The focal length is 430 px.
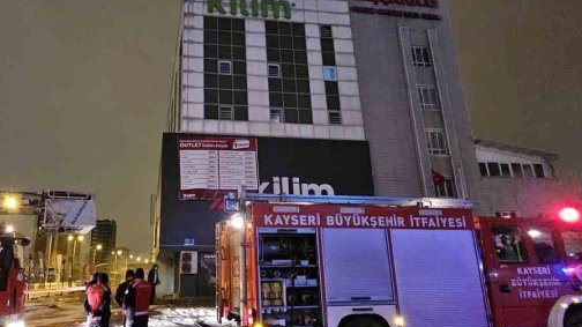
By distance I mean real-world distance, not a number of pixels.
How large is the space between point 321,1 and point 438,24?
10.9 m

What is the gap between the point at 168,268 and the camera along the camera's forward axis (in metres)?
31.4

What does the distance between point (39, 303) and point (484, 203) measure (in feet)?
109

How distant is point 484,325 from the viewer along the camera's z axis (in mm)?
9417

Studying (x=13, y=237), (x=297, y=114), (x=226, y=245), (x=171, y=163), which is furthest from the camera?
(x=297, y=114)

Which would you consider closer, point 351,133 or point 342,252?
point 342,252

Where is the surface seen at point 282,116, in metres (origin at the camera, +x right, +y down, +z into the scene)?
(-0.91, -3.72, 33.44)

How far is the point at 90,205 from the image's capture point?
1164cm

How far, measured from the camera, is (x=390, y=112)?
3696cm

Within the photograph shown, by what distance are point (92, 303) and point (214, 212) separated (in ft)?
68.6

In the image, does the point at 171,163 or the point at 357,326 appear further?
the point at 171,163

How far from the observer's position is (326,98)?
3520 cm

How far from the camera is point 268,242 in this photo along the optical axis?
28.0 ft

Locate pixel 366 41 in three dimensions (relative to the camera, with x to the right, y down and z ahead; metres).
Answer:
(6.13, -10.63, 38.51)

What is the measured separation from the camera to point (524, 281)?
10032mm

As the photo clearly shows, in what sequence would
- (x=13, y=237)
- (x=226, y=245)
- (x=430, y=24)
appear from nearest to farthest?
(x=13, y=237)
(x=226, y=245)
(x=430, y=24)

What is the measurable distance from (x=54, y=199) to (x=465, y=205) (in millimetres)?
10364

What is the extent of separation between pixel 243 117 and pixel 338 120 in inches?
308

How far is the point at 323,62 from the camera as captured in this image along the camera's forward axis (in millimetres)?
36225

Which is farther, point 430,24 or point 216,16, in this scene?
point 430,24

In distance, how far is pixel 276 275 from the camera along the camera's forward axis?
8.24m

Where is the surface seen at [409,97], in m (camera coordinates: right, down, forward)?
(9.30, -5.50, 37.67)

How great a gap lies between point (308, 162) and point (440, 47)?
17.2m
